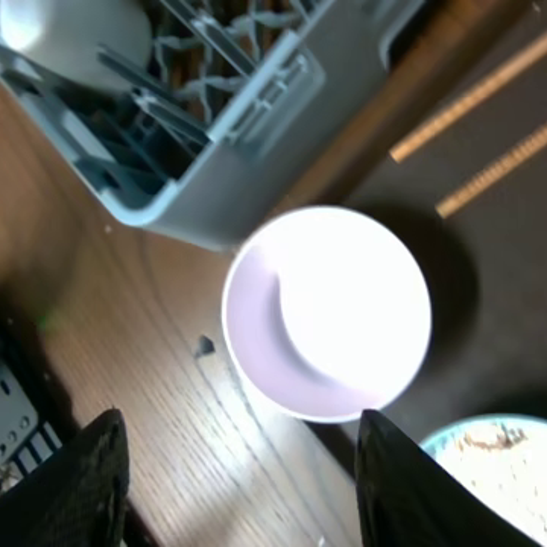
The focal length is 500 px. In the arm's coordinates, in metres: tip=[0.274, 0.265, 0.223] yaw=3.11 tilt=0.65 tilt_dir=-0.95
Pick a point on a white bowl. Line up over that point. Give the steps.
White bowl: pixel (328, 312)
Where the gripper would land: (388, 357)
Gap right in the picture: about -0.041 m
Gap up in the picture: about 0.025 m
Picture right, in the arm's axes = (cos(yaw), sin(yaw)) = (cos(3.11), sin(3.11)) = (-1.000, 0.032)
Picture up, in the arm's axes = (-sin(yaw), cos(yaw)) = (-0.032, -1.000)
Move = gap right * picture right + gap up * picture up = -0.041 * (-1.000, 0.032) + 0.025 * (-0.032, -1.000) = (0.040, -0.026) m
New position = tip + move = (0.274, 0.265) + (0.040, -0.026) = (0.314, 0.239) m
Distance to move = sqrt(0.040^2 + (-0.026)^2) = 0.048 m
Lined up before the move (within 0.02 m)? 0.048 >= 0.02, so no
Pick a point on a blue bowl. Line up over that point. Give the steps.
Blue bowl: pixel (546, 479)
Where the gripper would land: (388, 357)
Gap right in the picture: about 0.077 m
Gap up in the picture: about -0.063 m
Picture right, in the arm's axes = (cos(yaw), sin(yaw)) = (cos(3.11), sin(3.11)) = (-1.000, 0.032)
Picture up, in the arm's axes = (-sin(yaw), cos(yaw)) = (-0.032, -1.000)
Move = gap right * picture right + gap up * picture up = 0.077 * (-1.000, 0.032) + (-0.063) * (-0.032, -1.000) = (-0.075, 0.065) m
New position = tip + move = (0.274, 0.265) + (-0.075, 0.065) = (0.199, 0.330) m
Distance to move = sqrt((-0.075)^2 + 0.065^2) = 0.099 m
Lined up before the move (within 0.02 m)? 0.099 >= 0.02, so no
